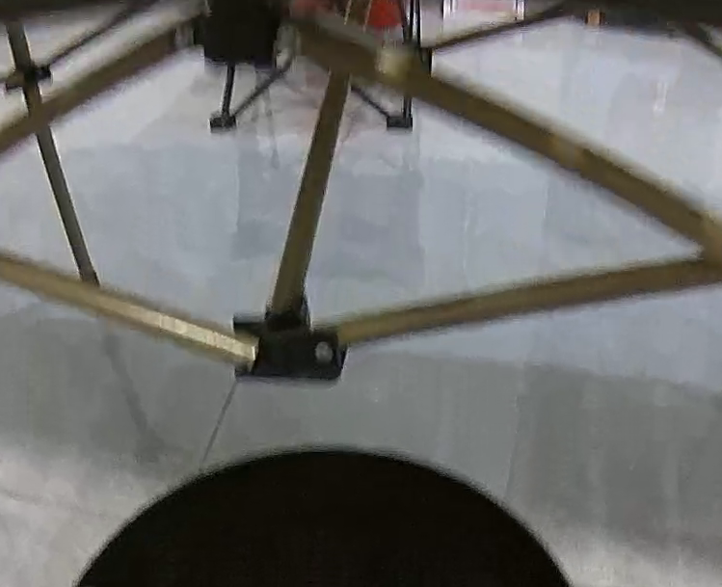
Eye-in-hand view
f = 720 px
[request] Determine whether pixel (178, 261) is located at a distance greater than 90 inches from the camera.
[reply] No.
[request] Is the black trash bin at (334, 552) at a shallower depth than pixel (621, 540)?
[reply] Yes.
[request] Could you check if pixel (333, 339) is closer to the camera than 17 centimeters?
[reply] No.
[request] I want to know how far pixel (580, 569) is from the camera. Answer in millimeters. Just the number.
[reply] 555
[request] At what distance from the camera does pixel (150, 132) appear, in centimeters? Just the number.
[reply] 125.8
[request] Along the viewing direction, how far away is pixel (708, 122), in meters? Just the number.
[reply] 1.271
